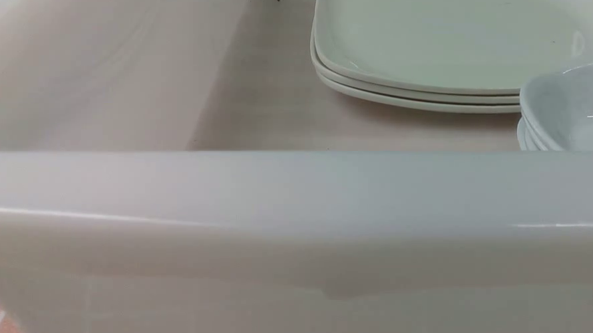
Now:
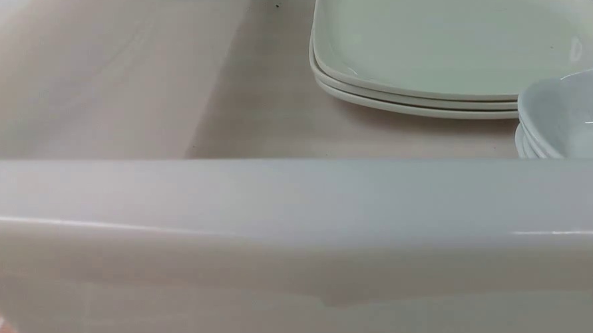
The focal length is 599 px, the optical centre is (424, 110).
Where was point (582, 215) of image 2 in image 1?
[586, 207]
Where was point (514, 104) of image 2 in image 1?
[516, 98]
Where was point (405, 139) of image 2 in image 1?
[407, 133]
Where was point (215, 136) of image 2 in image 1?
[217, 130]
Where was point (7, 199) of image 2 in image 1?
[8, 192]
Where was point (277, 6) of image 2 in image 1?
[278, 0]
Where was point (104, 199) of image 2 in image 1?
[105, 191]
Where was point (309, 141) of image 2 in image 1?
[311, 135]
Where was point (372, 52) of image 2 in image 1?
[373, 47]
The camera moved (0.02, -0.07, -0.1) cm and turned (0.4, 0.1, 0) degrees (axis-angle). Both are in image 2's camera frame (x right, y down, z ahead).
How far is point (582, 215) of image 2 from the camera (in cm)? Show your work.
Same point in image 1: (586, 207)
Lens distortion: small
Without the rotation = (586, 207) rotated by (-0.4, -0.1, 0) degrees = (585, 211)
Parallax in y = 211 − 215 = -4 px, too small to triangulate
Depth ≈ 13.8 cm
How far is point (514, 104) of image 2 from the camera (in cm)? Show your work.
Same point in image 1: (516, 98)
Lens distortion: small
Without the rotation = (516, 98) rotated by (-0.4, -0.1, 0) degrees = (515, 102)
Parallax in y = 102 − 104 = -2 px, too small to triangulate
Depth ≈ 40.0 cm
